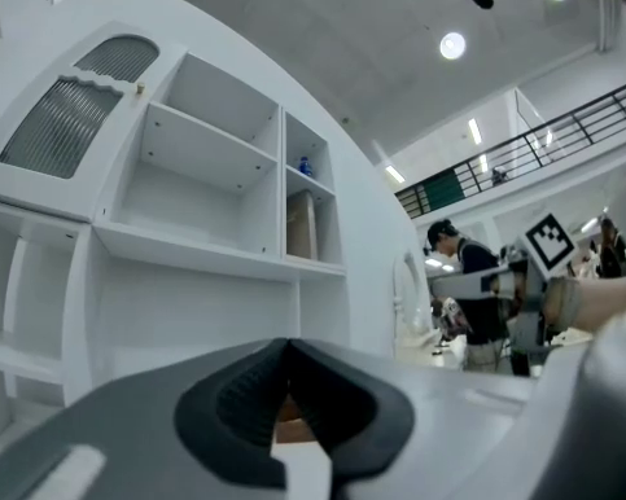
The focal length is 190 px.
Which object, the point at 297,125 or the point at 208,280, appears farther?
the point at 297,125

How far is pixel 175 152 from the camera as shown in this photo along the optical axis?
45.2 centimetres

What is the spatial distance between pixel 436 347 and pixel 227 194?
1.724 meters

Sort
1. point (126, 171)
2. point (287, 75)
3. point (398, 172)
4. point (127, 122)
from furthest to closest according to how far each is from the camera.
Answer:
point (398, 172) → point (287, 75) → point (126, 171) → point (127, 122)

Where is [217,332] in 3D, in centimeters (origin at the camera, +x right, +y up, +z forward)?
(-29.9, -26.9, 55.2)

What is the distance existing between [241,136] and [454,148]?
544.8 cm

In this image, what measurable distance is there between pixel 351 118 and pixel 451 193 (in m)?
2.908

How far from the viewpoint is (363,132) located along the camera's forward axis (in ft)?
15.279

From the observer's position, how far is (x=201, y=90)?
1.718ft

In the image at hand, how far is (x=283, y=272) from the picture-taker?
0.605m

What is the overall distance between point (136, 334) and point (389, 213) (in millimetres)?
2036

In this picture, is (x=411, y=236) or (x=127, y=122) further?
(x=411, y=236)

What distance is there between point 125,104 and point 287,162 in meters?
0.767

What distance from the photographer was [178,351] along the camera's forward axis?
1.477ft

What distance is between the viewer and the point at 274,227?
0.519 m

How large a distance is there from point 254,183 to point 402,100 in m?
5.137

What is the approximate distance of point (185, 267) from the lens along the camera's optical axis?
508 mm

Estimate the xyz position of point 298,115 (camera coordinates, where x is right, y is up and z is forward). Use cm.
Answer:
(-7.6, 95.4, 122.1)

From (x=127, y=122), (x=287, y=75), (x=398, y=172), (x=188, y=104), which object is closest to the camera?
(x=127, y=122)

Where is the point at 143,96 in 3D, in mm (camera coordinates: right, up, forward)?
(-373, 355, 269)

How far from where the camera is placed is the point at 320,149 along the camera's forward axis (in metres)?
0.888

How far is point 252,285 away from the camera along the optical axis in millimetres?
687

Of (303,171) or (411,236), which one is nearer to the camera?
(303,171)
